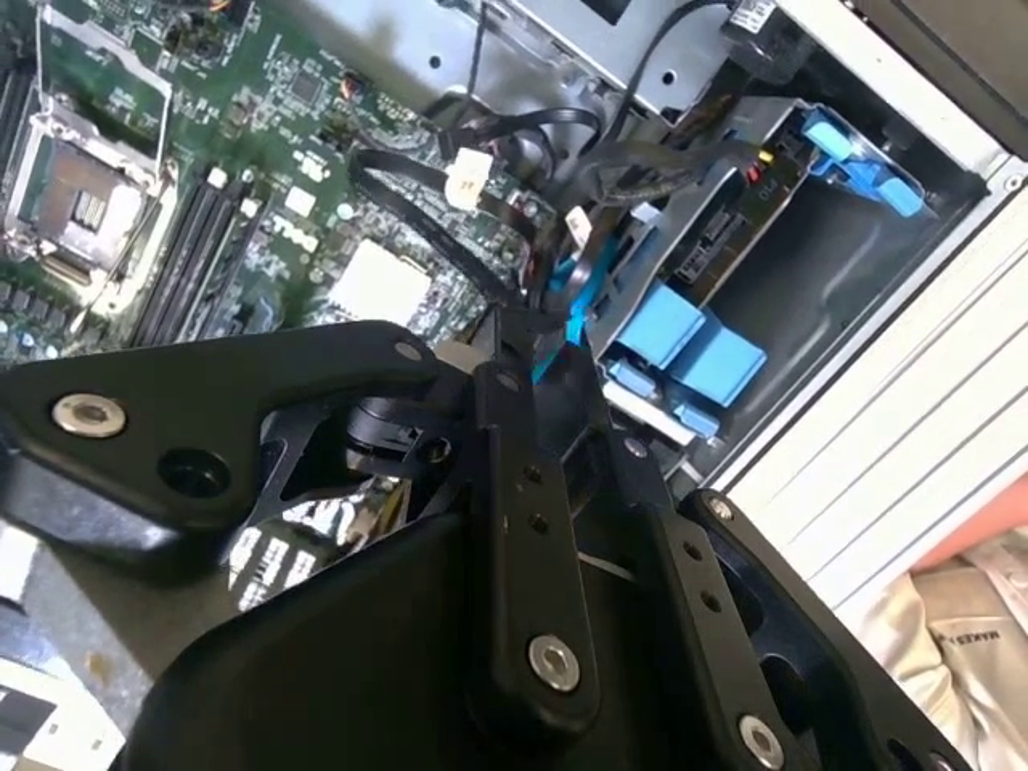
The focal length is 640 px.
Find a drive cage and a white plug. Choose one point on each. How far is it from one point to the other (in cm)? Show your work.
Drive cage: at (836, 241), depth: about 26.9 cm
White plug: at (468, 179), depth: about 23.8 cm
Difference in the image plane: about 15.5 cm
Depth difference = 26.9 - 23.8 = 3.1 cm
Total distance = sqrt(difference in the image plane^2 + depth difference^2) = sqrt(15.5^2 + 3.1^2) = 15.8 cm
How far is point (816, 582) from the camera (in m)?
0.490
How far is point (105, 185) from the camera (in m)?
0.339
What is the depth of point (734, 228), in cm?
22.5
